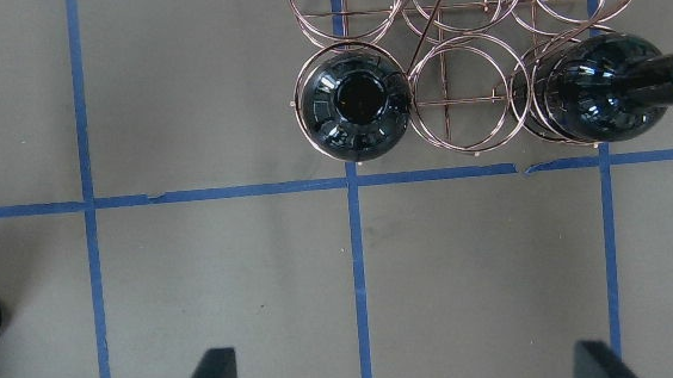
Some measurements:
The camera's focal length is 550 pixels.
On which side, left or right, of the fingers is the bottle @ 605,87?
A) left B) right
Answer: B
If the gripper moves 3 inches in the direction it points, is it still short of the bottle @ 605,87, or not?
A) Yes B) No
Answer: A
In the wrist-mounted camera's frame, is an up or a down shift needed to point at the bottle @ 605,87?
A) down B) up
Answer: B
